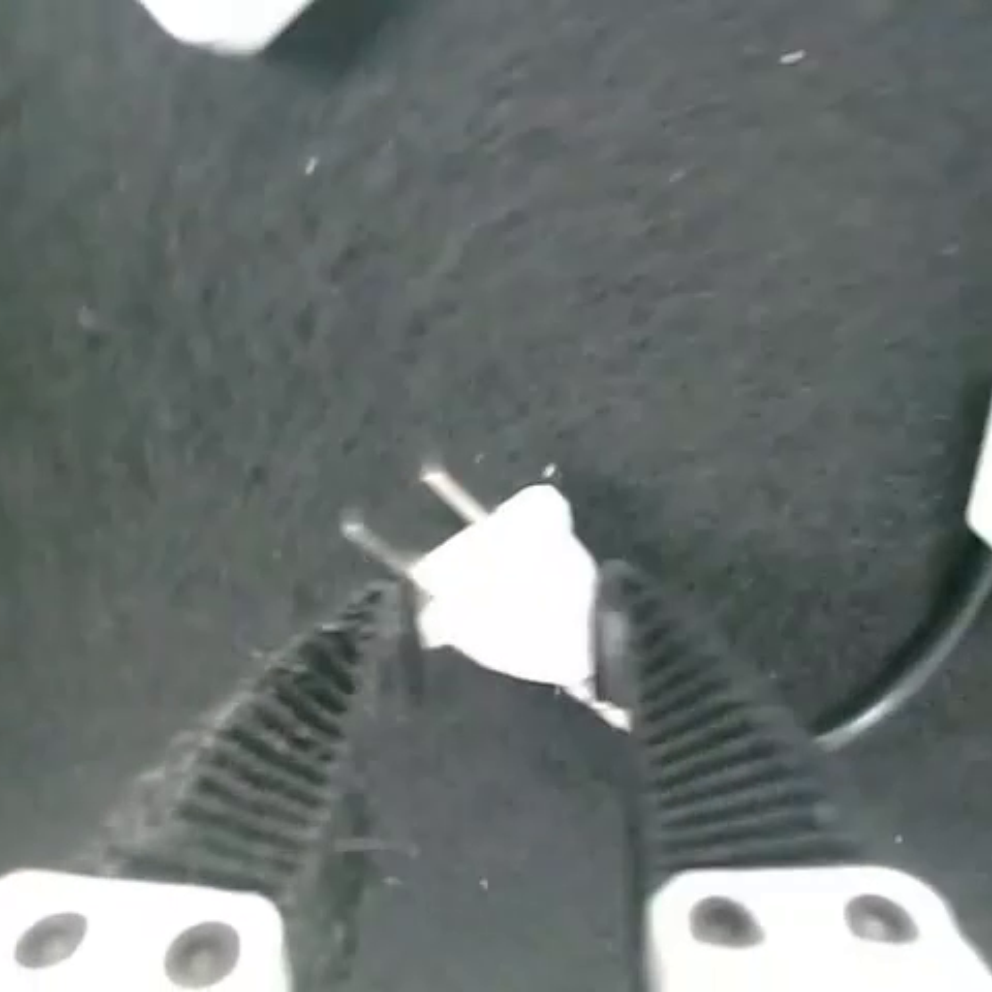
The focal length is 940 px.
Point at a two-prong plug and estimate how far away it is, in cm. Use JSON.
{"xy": [511, 573], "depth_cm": 12.8}
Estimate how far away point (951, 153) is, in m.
0.12
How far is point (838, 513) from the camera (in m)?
0.14
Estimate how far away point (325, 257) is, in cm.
12.4
